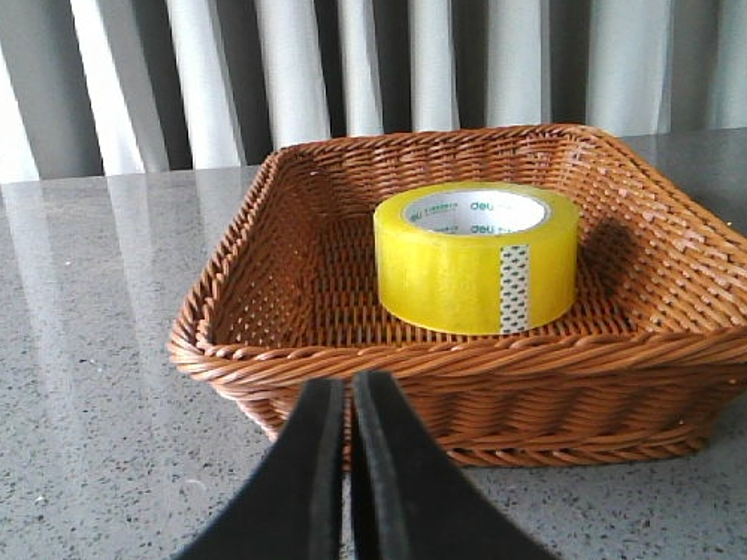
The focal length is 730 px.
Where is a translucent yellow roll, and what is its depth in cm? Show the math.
Pixel: (474, 254)
Edge pixels: (377, 258), (575, 258)
Apparent size = 575 - 377 = 198 px
Physical size ~ 10.3 cm
Depth = focal length * physical size / apparent size = 730 * 10.3 / 198 = 38.0 cm
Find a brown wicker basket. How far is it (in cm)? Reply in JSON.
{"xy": [683, 314], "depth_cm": 33.7}
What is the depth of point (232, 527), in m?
0.071
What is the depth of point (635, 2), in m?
0.716
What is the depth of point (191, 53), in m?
0.738
